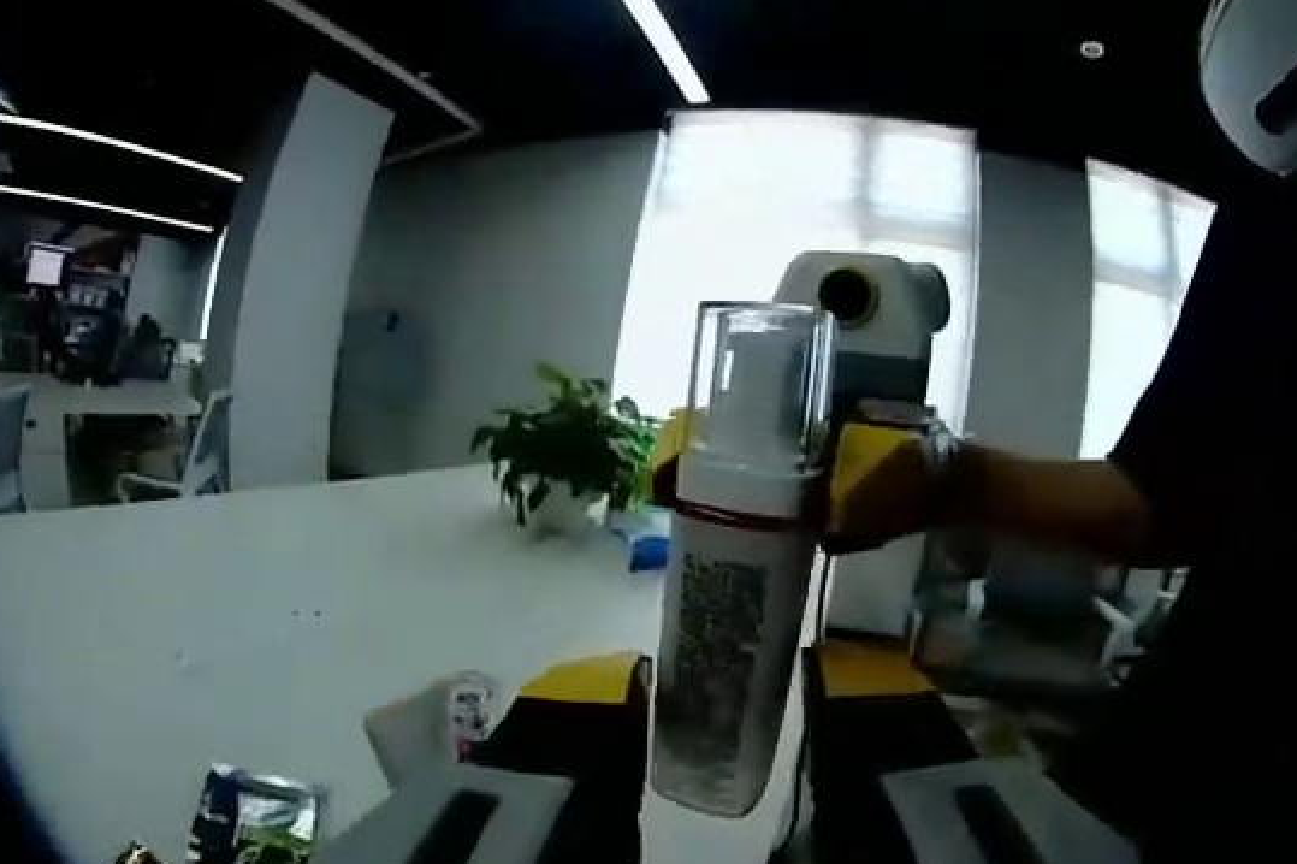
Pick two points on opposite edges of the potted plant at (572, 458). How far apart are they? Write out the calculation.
Physical size ≈ 31.0 cm
Endpoints: (522, 410), (624, 508)
Apparent size = √((624 - 522)² + (508 - 410)²) = 141 px
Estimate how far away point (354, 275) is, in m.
3.12
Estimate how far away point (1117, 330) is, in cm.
203.2
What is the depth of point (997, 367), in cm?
219.5
